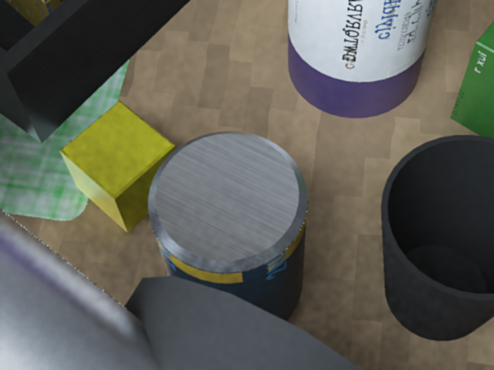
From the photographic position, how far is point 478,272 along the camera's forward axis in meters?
0.457

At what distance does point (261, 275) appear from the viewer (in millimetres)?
365

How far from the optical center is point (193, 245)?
14.01 inches

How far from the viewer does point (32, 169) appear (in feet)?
1.659

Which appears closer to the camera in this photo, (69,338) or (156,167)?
(69,338)

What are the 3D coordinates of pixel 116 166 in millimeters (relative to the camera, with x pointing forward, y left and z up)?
(450, 73, 11)

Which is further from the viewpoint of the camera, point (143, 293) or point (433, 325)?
point (433, 325)

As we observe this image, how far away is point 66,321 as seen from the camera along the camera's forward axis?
0.689 feet

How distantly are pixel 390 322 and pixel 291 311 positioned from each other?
0.187 feet

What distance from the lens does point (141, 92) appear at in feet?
1.742

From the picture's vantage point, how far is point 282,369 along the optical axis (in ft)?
0.709

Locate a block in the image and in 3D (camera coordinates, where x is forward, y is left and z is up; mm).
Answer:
(117, 163), at (451, 73, 12)

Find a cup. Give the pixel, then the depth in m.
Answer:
(441,237), 0.460 m

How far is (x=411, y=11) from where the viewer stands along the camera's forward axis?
43.2 cm

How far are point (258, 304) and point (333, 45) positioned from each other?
157 millimetres

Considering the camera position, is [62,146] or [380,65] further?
[62,146]

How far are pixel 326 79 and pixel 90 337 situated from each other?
1.008 ft

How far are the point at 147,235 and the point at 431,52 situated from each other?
0.226 metres

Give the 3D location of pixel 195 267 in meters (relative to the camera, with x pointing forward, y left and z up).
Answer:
(0.356, 0.023, -0.037)
